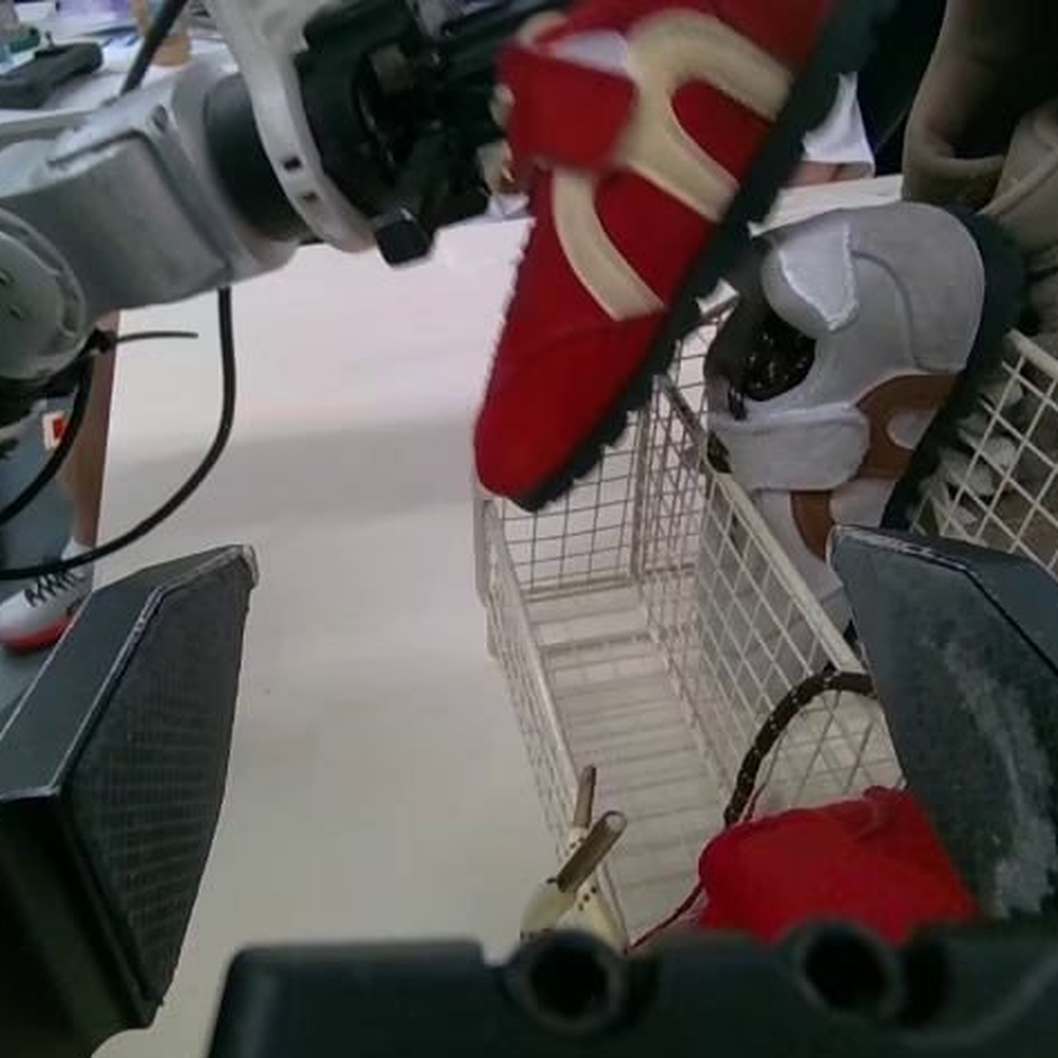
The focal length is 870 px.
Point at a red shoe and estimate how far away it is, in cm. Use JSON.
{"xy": [659, 112], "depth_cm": 16.3}
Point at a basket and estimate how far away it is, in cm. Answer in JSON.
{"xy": [655, 623], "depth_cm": 39.4}
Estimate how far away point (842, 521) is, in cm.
23.5
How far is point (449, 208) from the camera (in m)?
0.236
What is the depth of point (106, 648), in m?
0.070
